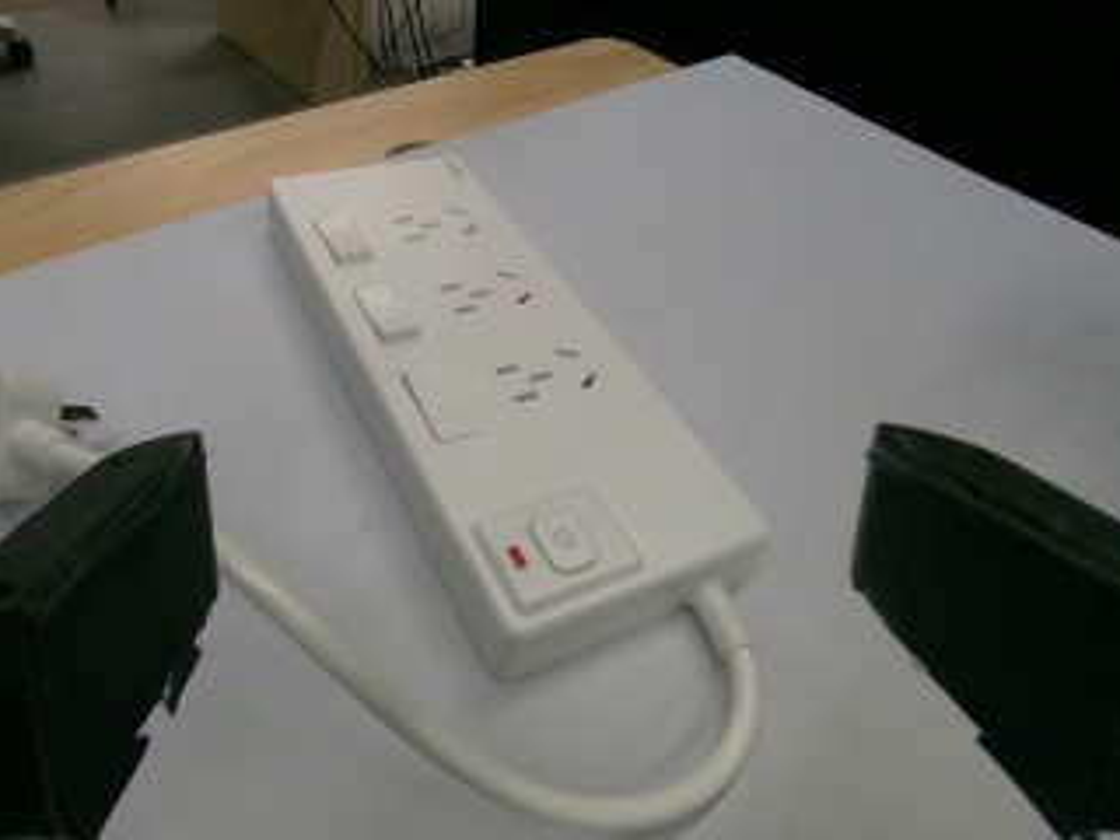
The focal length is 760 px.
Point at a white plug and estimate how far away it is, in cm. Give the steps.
Pixel: (5, 449)
Edge pixels: (3, 499), (28, 375)
Span in the image = √((28 - 3)² + (499 - 375)²) = 126 px
Physical span ≈ 3.3 cm
Distance = focal length × physical span / span in the image = 760 × 3.3 / 126 = 19.9 cm
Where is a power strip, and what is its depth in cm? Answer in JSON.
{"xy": [575, 509], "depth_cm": 20.8}
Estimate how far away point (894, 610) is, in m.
0.087
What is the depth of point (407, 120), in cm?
44.7
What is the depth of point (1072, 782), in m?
0.066
